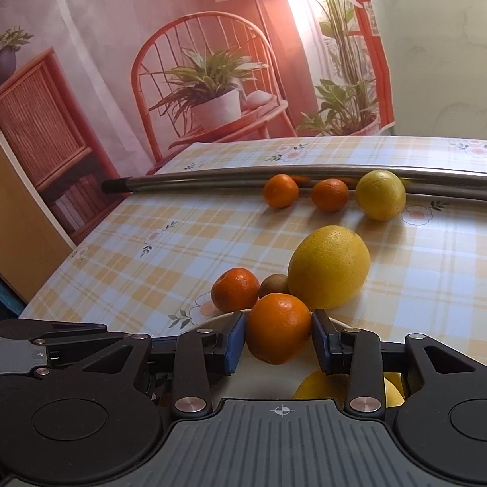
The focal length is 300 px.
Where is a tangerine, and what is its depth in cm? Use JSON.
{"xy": [277, 324], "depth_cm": 12.5}
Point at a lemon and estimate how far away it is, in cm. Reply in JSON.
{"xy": [328, 268], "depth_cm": 18.7}
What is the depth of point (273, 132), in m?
0.843
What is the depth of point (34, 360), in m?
0.111
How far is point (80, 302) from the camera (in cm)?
32.2
